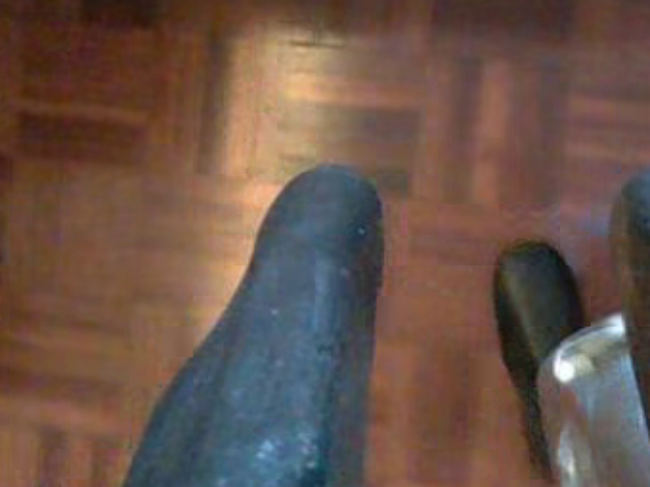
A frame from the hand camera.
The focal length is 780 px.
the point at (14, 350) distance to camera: 77cm
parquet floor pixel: (77, 212)
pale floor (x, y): not visible
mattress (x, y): mattress not found
